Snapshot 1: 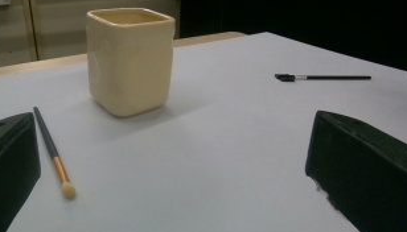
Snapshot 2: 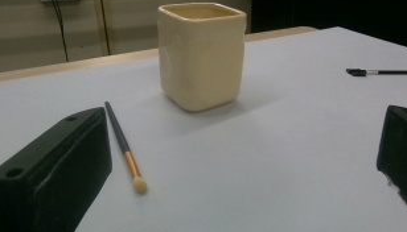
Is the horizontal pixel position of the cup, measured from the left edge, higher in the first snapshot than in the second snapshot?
No
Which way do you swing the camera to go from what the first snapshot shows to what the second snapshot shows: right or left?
Left
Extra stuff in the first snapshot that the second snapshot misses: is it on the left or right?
Right
